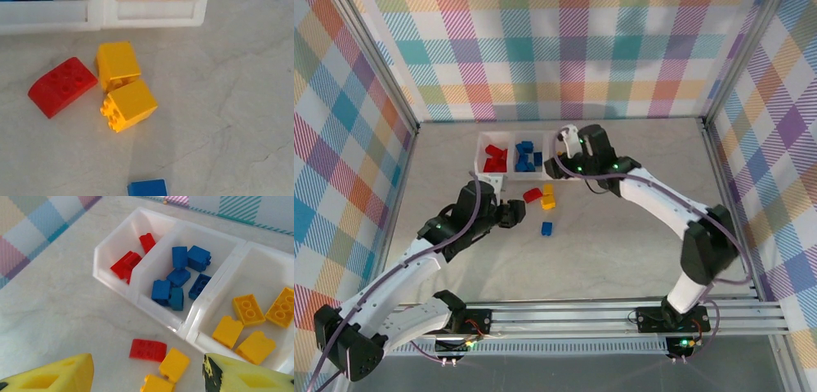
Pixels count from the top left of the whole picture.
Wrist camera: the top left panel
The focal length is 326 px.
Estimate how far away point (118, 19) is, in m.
0.33
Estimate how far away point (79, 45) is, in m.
0.34
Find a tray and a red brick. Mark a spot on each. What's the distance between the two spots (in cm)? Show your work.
Tray: pixel (36, 16), depth: about 29.6 cm
Red brick: pixel (63, 87), depth: about 29.7 cm
Difference in the image plane: about 6.9 cm
Depth difference = 29.7 - 29.6 = 0.1 cm
Distance = sqrt(difference in the image plane^2 + depth difference^2) = sqrt(6.9^2 + 0.1^2) = 6.9 cm
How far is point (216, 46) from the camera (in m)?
0.40
